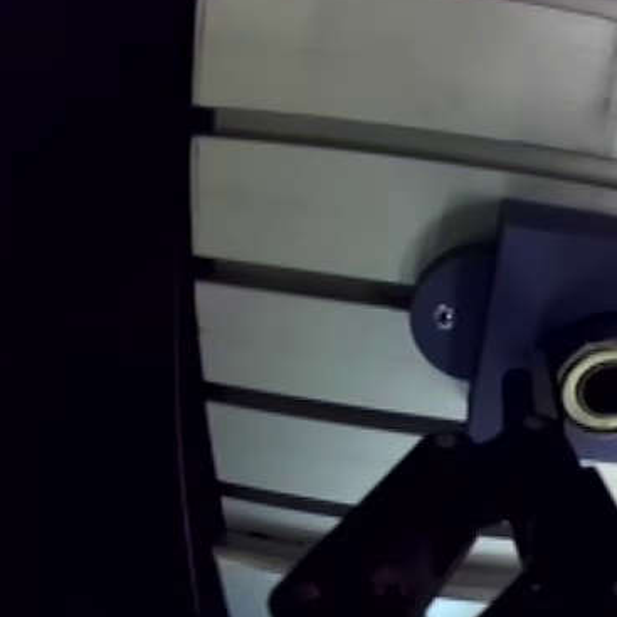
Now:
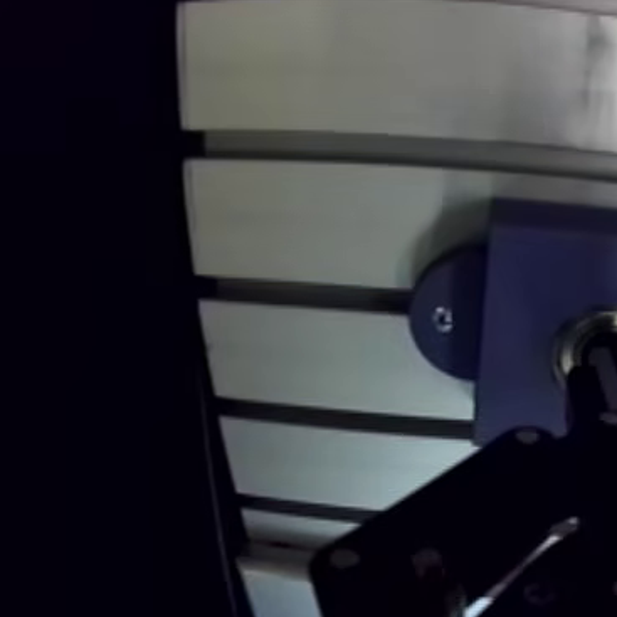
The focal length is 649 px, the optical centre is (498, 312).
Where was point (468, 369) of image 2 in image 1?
[466, 369]
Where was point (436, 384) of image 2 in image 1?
[431, 382]
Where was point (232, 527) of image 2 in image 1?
[207, 518]
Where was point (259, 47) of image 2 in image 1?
[280, 28]
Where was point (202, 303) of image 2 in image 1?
[198, 284]
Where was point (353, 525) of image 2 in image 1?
[336, 520]
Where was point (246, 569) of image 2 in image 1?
[221, 558]
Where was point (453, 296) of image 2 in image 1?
[456, 294]
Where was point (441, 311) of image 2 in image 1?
[443, 309]
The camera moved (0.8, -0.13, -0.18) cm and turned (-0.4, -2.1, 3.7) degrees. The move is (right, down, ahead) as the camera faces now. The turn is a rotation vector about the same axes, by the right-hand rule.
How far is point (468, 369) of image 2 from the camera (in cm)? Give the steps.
Same point in image 1: (466, 369)
Lens distortion: small
Without the rotation = (466, 369) rotated by (0.4, 2.1, -3.7) degrees = (493, 366)
Shift in x = 493 - 468 = 25 px
Pixels from centre = 493 - 498 = -5 px
Depth = (focal length * move right - pixels from centre * move ahead) / shift = (649 * 0.8 - (-5) * (-0.18)) / 25 = (519.2 - 0.9) / 25 = 518.3 / 25 = 20.7 cm
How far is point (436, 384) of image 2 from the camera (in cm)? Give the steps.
Same point in image 1: (431, 382)
Lens distortion: small
Without the rotation = (431, 382) rotated by (0.4, 2.1, -3.7) degrees = (459, 381)
Shift in x = 459 - 436 = 23 px
Pixels from centre = 459 - 498 = -39 px
Depth = (focal length * move right - pixels from centre * move ahead) / shift = (649 * 0.8 - (-39) * (-0.18)) / 23 = (519.2 - 7.02) / 23 = 512.18 / 23 = 22.3 cm
